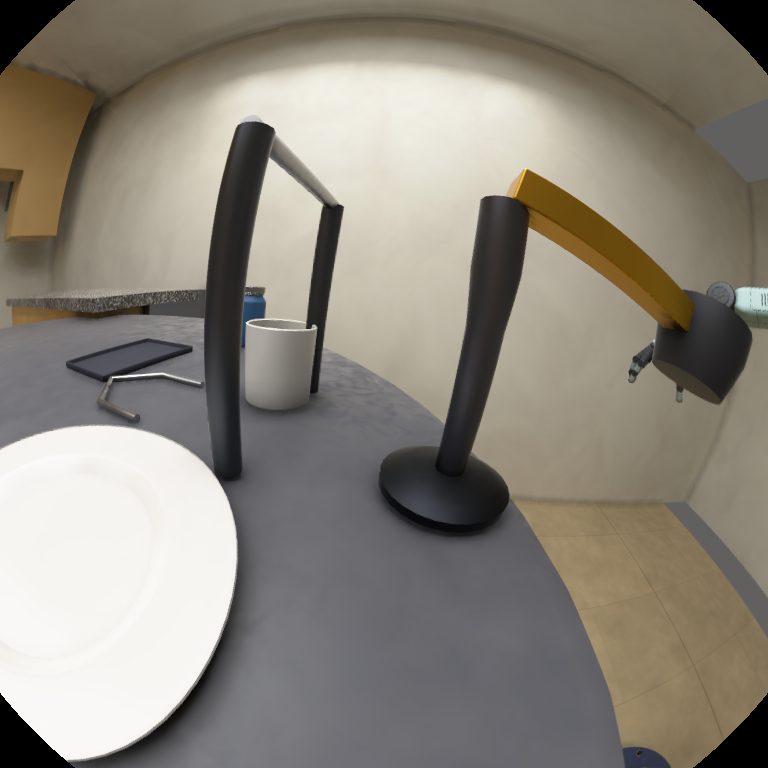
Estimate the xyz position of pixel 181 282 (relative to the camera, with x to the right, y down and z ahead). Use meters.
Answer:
(-1.102, -0.552, 1.292)

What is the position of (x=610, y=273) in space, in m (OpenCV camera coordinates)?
(0.173, -0.085, 0.170)

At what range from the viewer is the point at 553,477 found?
4.549ft

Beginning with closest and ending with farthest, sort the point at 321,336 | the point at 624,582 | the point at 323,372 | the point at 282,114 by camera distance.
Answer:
the point at 321,336 < the point at 323,372 < the point at 624,582 < the point at 282,114

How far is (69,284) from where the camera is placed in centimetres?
137.6

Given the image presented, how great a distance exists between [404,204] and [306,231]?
1.459 feet

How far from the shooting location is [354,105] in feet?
3.15

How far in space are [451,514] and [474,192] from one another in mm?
1300

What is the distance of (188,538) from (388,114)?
1.57m

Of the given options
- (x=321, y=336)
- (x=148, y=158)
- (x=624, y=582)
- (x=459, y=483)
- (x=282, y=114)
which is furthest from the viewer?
(x=148, y=158)

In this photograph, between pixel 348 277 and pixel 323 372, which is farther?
pixel 348 277

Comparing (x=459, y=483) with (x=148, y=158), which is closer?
(x=459, y=483)

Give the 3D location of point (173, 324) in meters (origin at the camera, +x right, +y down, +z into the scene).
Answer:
(-0.638, -0.180, 0.732)

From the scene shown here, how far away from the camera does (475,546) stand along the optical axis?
17.4cm

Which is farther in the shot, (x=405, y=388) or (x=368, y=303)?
(x=405, y=388)

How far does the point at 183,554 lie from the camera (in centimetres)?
10.9

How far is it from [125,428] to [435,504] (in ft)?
0.86

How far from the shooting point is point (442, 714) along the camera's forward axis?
0.07 m

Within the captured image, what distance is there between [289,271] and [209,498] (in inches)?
49.86

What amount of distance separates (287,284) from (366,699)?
4.532 feet

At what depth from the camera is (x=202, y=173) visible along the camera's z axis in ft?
3.62

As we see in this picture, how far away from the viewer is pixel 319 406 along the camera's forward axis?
1.187ft

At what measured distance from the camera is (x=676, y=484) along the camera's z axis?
1321 millimetres
